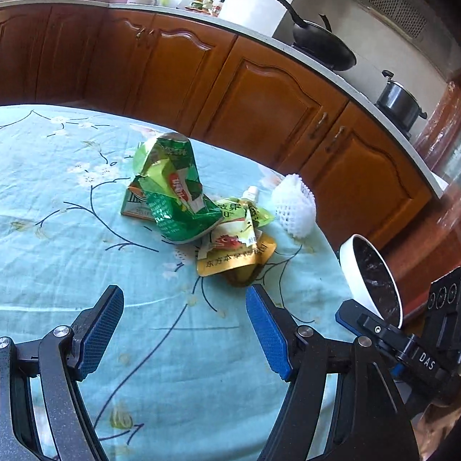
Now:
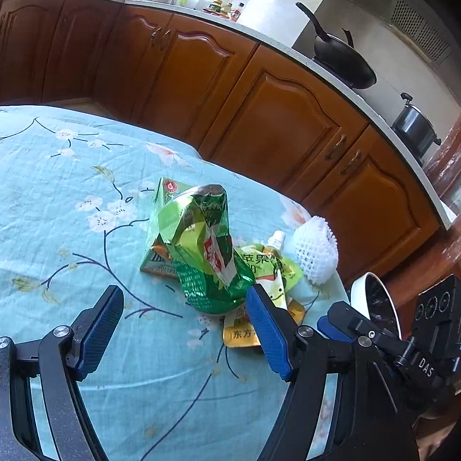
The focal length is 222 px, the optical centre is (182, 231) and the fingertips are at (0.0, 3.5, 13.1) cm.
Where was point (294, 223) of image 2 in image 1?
[272, 186]
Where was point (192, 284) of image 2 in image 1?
[161, 210]
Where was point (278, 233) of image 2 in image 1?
[252, 187]
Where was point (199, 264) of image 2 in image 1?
[165, 191]
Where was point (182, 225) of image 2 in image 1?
[149, 160]
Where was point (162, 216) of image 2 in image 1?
[135, 159]
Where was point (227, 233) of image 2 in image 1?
[197, 180]
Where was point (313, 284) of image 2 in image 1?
[294, 237]
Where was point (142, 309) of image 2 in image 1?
[121, 243]
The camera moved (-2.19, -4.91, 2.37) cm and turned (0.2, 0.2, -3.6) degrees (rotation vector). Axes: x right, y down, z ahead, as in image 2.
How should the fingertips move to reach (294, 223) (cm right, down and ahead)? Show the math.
Match in image 1: (272, 186)
Lens distortion: too large to triangulate
Depth by eye ≈ 31.3 cm
Right of the camera ≈ 17.3 cm
Down from the camera ≈ -1.1 cm
Offset = (right, down, depth) - fingertips = (17.3, -1.1, 31.3) - (0.0, 3.5, 13.1) = (17.3, -4.6, 18.2) cm
If I closed now, would that point be between the fingertips? no
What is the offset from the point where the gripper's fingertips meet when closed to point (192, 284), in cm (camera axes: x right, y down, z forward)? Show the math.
Match in image 1: (161, 210)
Lens distortion: small
Corrected for the turn = (161, 210) rotated by (-0.2, -0.2, 3.6) degrees = (162, 209)
Disparity in y = 209 - 284 = -75 px
Pixels from centre = 209 - 231 = -22 px
Depth = (focal length * move down - pixels from centre * move ahead) / disparity = (222 * (-4.91) - (-22) * 2.37) / (-75) = (-1090.02 - (-52.14)) / (-75) = -1037.88 / (-75) = 13.8 cm
Right of the camera = (x - centre x) * depth / focal length = (192 - 182) * 13.8 / 222 = 0.6 cm
Down from the camera = (y - centre y) * depth / focal length = (284 - 231) * 13.8 / 222 = 3.3 cm
Offset = (right, down, depth) - fingertips = (0.6, 3.3, 13.8) - (0.0, 3.5, 13.1) = (0.6, -0.2, 0.7) cm
If I closed now, would that point be between the fingertips? maybe
